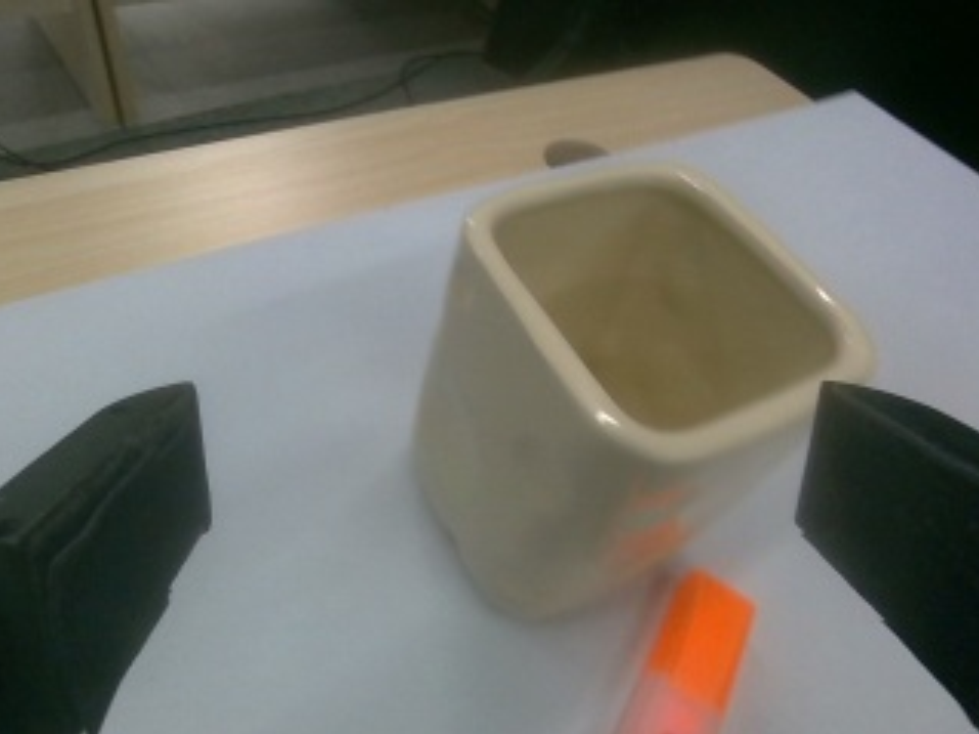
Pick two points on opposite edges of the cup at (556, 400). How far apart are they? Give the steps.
Real size ≈ 12.1 cm
Opposite edges: (438, 511), (752, 218)
Size in the image = √((752 - 438)² + (511 - 218)²) = 429 px
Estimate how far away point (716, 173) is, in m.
0.383
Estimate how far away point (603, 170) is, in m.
0.176
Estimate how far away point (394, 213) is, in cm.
31.3
